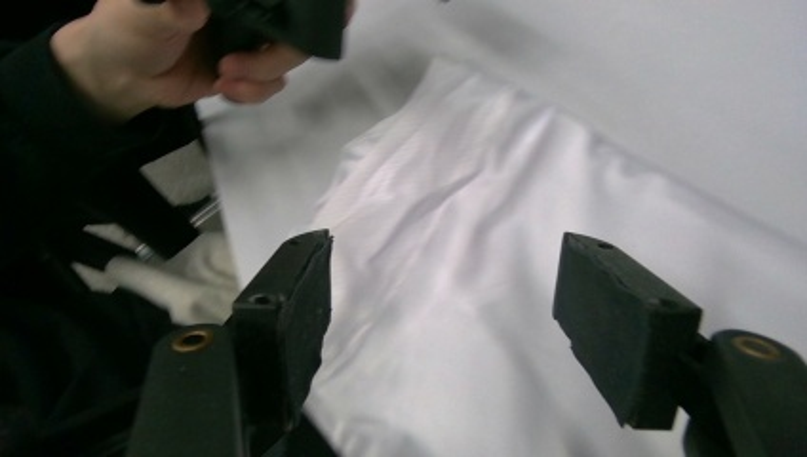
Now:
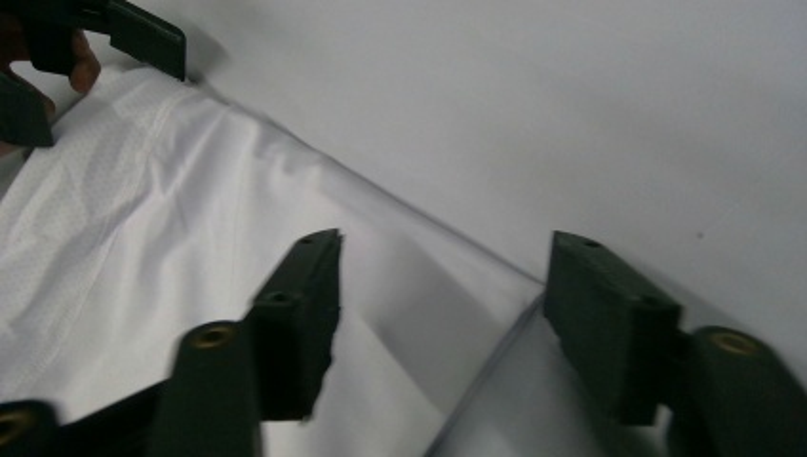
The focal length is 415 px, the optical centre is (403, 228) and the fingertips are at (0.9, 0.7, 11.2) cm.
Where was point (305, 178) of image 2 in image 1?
[647, 182]
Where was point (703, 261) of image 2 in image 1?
out of view
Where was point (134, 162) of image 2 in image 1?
[474, 143]
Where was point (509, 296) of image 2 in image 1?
out of view
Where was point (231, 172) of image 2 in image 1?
[558, 164]
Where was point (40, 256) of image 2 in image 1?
[394, 210]
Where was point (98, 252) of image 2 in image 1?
[431, 216]
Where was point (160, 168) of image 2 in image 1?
[496, 151]
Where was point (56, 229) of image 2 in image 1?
[408, 190]
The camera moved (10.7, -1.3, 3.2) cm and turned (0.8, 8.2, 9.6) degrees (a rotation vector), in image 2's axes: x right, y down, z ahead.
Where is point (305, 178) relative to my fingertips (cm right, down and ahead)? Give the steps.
Match in image 1: (647, 182)
Lens distortion: small
Without the rotation = (647, 182) rotated by (-0.8, -8.2, -9.6) degrees = (563, 158)
Shift in x = 563 − 305 = 258 px
Pixels from centre = 563 − 403 = 160 px
Depth = (focal length × move right − pixels from centre × move ahead) ÷ shift = (415 × 10.7 − 160 × 3.2) ÷ 258 = (4440.5 − 512) ÷ 258 = 3928.5 ÷ 258 = 15.2 cm
Right of the camera = (x − centre x) × depth ÷ focal length = (305 − 403) × 15.2 ÷ 415 = -3.6 cm
Down from the camera = (y − centre y) × depth ÷ focal length = (178 − 228) × 15.2 ÷ 415 = -1.8 cm
From the fingertips = (right, down, depth) − fingertips = (-3.6, -1.8, 15.2) − (0.9, 0.7, 11.2) = (-4.5, -2.5, 4.0) cm
Would the fingertips close on that exact spot? no
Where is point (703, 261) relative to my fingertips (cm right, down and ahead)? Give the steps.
Match in image 1: out of view, so can't triangulate
Depth ≈ 9.9 cm
Right of the camera = (x − centre x) × depth ÷ focal length = (703 − 403) × 9.9 ÷ 415 = 7.2 cm
Down from the camera = (y − centre y) × depth ÷ focal length = (261 − 228) × 9.9 ÷ 415 = 0.8 cm
From the fingertips = (right, down, depth) − fingertips = (7.2, 0.8, 9.9) − (0.9, 0.7, 11.2) = (6.3, 0.1, -1.3) cm
Would the fingertips close on that exact spot? no
